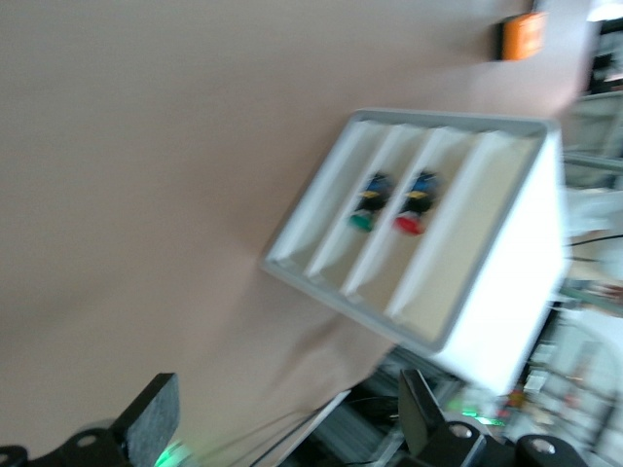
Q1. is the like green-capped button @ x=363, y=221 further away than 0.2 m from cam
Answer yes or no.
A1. Yes

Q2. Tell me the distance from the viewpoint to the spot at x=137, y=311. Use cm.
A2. Roughly 44.9 cm

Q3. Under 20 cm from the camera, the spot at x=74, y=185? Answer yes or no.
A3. No

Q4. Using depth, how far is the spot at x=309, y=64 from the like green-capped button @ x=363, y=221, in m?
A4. Roughly 0.223 m

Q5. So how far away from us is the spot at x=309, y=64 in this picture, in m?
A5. Roughly 0.505 m

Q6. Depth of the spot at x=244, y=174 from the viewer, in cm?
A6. Roughly 49.2 cm

